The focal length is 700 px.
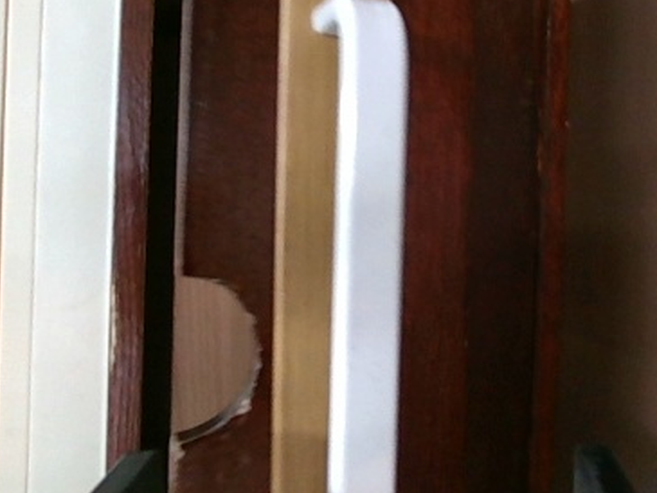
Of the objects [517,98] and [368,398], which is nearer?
[368,398]

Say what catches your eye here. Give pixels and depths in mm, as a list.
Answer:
- handle (369, 263): 155 mm

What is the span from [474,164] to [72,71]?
0.178 m

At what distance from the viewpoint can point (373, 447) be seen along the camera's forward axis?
0.158 meters

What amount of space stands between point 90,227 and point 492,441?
210 millimetres

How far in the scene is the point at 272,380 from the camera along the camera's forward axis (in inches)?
7.30

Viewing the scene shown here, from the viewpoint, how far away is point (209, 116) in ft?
0.588

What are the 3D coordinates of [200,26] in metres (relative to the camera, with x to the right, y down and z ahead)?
(-0.032, -0.055, 0.176)

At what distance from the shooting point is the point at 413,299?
0.627 ft

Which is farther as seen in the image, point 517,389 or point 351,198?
point 517,389

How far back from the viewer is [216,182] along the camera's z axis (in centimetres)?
18.1

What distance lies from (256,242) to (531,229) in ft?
0.632

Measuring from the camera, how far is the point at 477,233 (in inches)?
12.96

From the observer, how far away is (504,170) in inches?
12.96

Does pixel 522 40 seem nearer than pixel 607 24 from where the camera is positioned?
No

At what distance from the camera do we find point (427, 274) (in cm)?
19.2

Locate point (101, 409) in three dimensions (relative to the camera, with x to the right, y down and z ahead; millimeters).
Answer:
(-91, 66, 303)

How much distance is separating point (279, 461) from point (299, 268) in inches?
1.92
